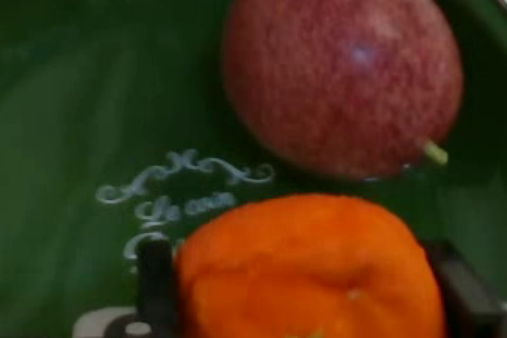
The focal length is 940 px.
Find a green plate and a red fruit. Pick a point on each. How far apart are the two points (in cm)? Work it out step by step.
Green plate: at (25, 116), depth ≈ 30.0 cm
Red fruit: at (343, 69), depth ≈ 23.5 cm
Difference across the image ≈ 8.6 cm
Depth difference = 30.0 - 23.5 = 6.5 cm
Total distance = sqrt(difference across the image^2 + depth difference^2) = sqrt(8.6^2 + 6.5^2) = 10.8 cm
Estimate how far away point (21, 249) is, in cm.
29.1
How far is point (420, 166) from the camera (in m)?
0.278
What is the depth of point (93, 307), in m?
0.284
